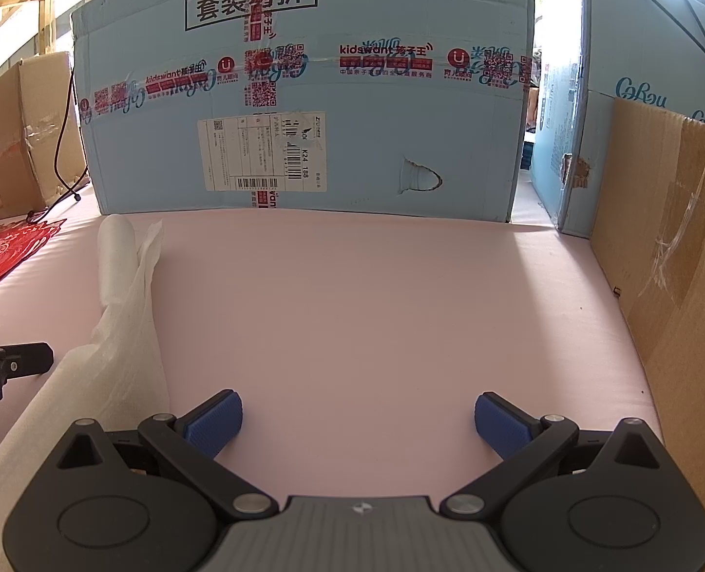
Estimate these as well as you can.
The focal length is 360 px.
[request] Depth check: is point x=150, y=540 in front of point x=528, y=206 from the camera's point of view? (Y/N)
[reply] Y
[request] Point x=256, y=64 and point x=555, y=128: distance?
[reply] It's about 295mm.
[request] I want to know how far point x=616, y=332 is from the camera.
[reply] Its depth is about 186mm.
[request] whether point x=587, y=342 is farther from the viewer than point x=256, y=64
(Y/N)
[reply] N
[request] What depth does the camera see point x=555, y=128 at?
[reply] Close to 310mm.
